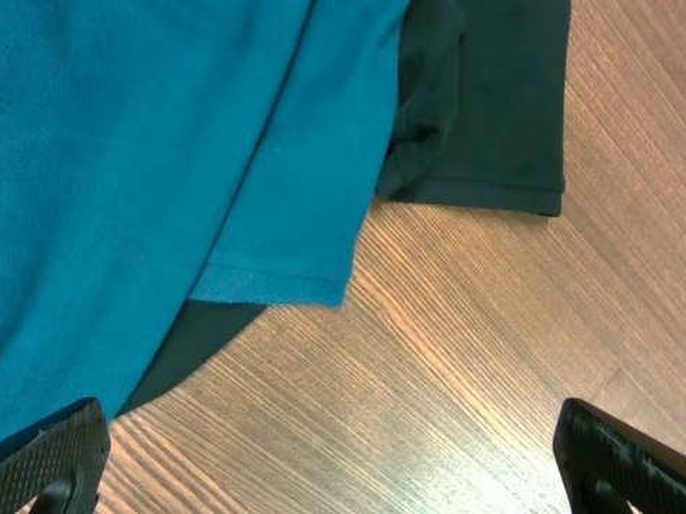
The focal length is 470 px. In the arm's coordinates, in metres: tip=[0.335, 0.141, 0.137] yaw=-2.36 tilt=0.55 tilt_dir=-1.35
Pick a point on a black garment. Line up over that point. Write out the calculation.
Black garment: at (475, 152)
Where the gripper would land: (242, 324)
Offset right in the image ≈ 0.130 m
Offset up in the image ≈ 0.096 m
Image right, in the arm's axes = (cos(yaw), sin(yaw)) = (cos(-2.36), sin(-2.36)) = (-0.710, -0.704)
Image up, in the arm's axes = (-sin(yaw), cos(yaw)) = (0.704, -0.710)
Move = offset right × image right + offset up × image up = 0.130 × (-0.710, -0.704) + 0.096 × (0.704, -0.710) = (-0.025, -0.160) m
Target = tip + move = (0.335, 0.141) + (-0.025, -0.160) = (0.310, -0.019) m
Distance to move = √((-0.025)² + (-0.160)²) = 0.162 m
Lined up to begin with (within 0.02 m)? 0.162 ≥ 0.02, so no
